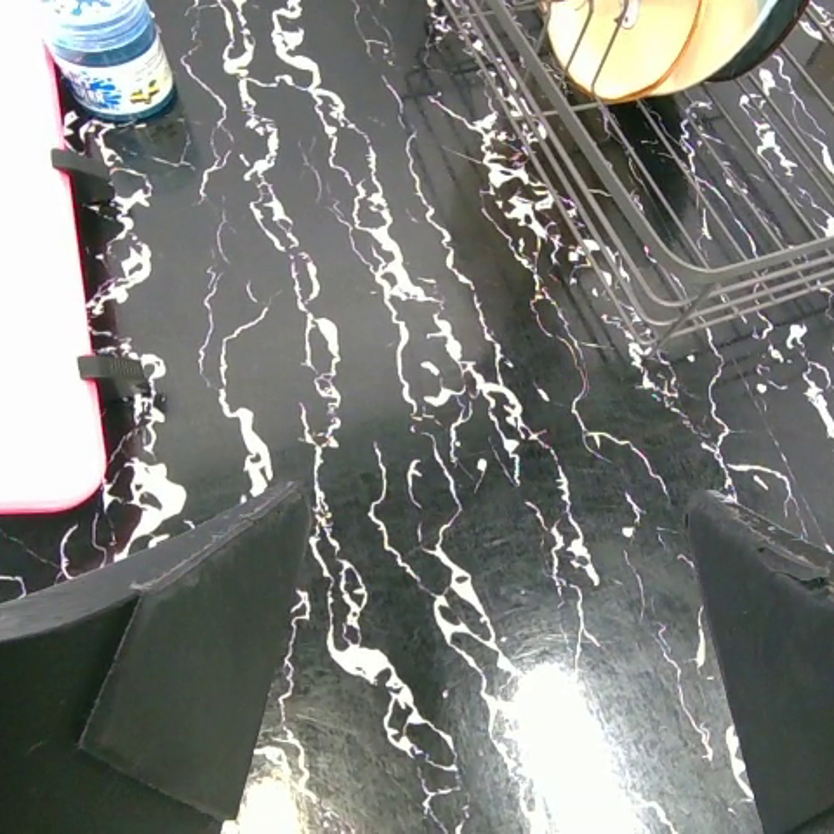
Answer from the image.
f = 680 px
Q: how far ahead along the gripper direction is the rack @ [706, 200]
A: Depth-wise, along the approach, the rack @ [706, 200] lies in front of the fingers by 36.0 cm.
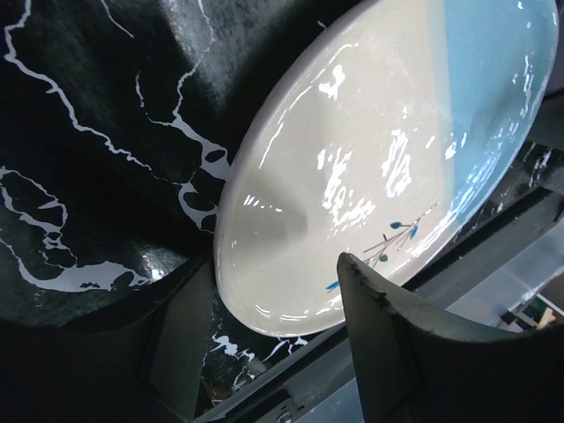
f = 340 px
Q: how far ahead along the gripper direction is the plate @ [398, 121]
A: Depth-wise, along the approach, the plate @ [398, 121] lies in front of the fingers by 5.2 cm.
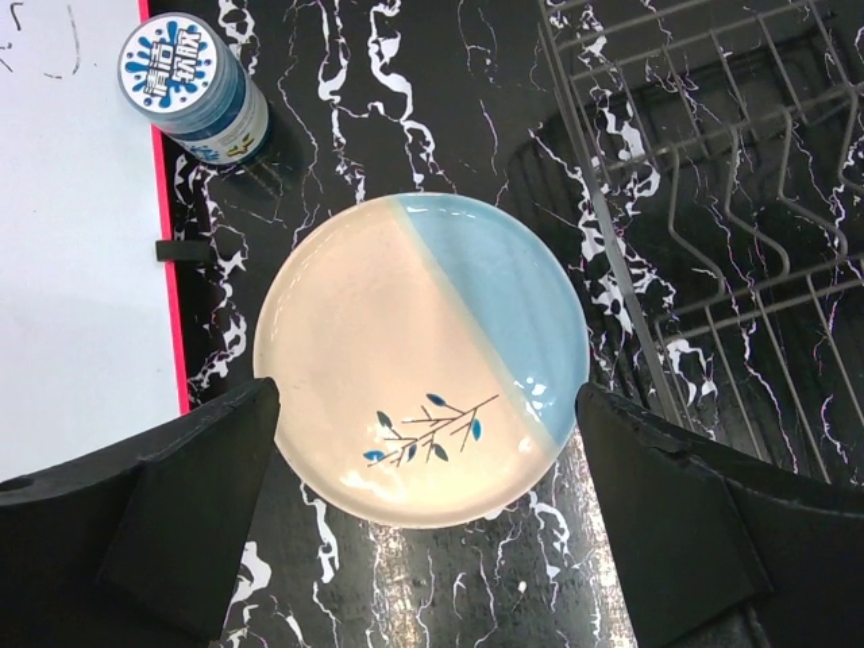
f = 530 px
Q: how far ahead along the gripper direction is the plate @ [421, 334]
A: Depth-wise, along the approach, the plate @ [421, 334] lies in front of the fingers by 13.2 cm.
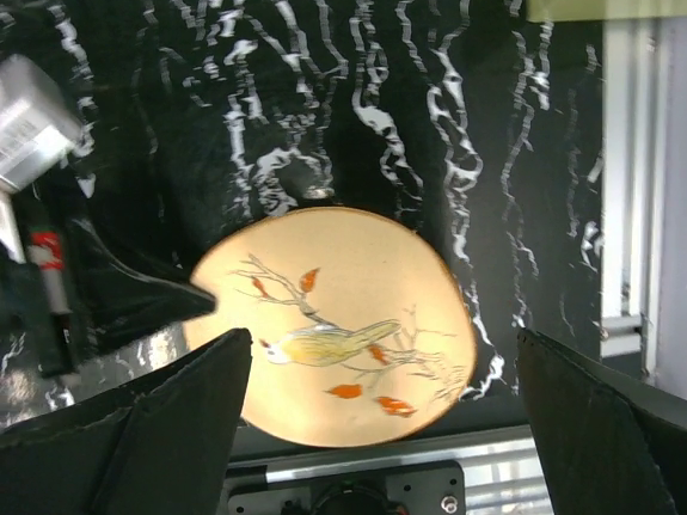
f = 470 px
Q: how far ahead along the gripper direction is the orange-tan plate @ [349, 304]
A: Depth-wise, along the approach, the orange-tan plate @ [349, 304] lies in front of the fingers by 11.3 cm.
